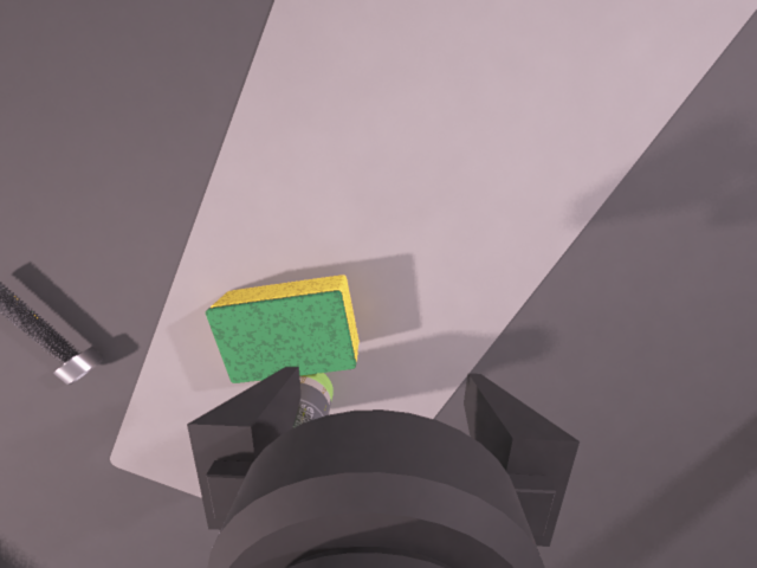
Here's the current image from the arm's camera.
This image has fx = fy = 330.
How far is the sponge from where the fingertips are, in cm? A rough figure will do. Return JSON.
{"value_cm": 11}
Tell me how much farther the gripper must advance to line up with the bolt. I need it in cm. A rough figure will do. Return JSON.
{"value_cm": 10}
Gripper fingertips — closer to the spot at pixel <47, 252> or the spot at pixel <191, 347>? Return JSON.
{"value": "spot at pixel <191, 347>"}
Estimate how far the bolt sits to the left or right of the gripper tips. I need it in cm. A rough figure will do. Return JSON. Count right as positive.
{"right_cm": -27}
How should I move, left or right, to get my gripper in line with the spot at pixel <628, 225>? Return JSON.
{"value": "right"}
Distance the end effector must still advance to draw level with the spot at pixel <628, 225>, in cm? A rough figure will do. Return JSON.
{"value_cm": 12}
